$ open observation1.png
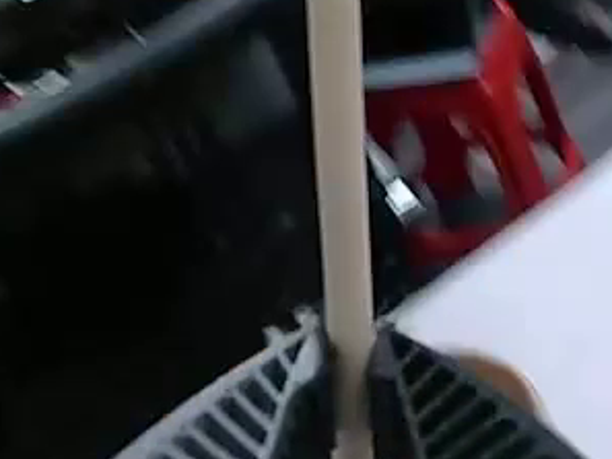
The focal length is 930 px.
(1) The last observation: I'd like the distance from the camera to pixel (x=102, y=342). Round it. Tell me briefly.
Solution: Roughly 81 centimeters.
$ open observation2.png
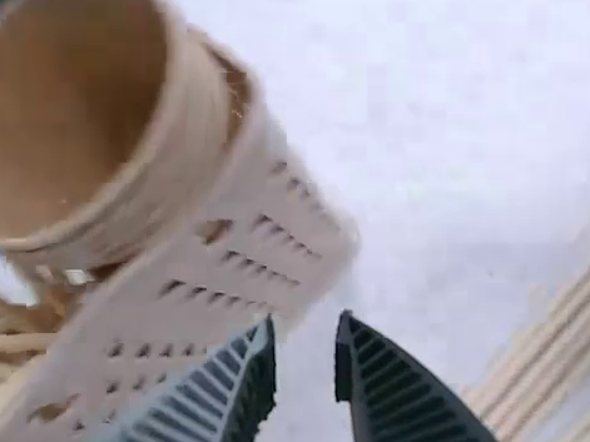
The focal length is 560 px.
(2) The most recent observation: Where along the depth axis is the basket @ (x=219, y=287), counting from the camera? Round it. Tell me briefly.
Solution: Depth: 21 centimeters.
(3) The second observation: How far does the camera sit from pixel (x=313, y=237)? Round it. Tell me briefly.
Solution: Roughly 24 centimeters.
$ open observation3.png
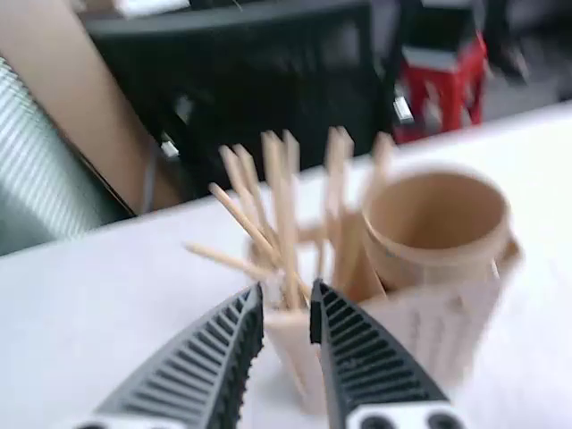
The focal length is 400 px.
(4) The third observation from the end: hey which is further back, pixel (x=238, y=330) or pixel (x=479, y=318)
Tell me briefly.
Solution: It's pixel (x=238, y=330).
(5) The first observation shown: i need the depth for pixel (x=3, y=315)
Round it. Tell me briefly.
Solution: Looks like 77 centimeters.
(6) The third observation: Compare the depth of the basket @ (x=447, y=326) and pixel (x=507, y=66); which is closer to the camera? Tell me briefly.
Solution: It's the basket @ (x=447, y=326).
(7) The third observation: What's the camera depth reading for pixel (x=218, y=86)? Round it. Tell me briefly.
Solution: 68 centimeters, roughly.
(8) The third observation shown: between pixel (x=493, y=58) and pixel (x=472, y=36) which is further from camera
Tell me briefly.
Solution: Pixel (x=493, y=58) is further.
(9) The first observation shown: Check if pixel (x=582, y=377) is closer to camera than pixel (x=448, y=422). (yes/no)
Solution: no
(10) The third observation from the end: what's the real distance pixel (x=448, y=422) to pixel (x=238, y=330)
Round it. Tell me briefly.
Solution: About 75 centimeters.
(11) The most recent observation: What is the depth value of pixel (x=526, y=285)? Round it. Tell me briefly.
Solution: Depth: 35 centimeters.
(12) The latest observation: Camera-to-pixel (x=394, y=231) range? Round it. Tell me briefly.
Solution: Maybe 26 centimeters.
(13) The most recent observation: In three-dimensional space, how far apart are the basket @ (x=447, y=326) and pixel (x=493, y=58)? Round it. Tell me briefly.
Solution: 233 centimeters
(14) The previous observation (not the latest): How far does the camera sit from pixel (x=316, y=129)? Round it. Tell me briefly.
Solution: Depth: 31 centimeters.
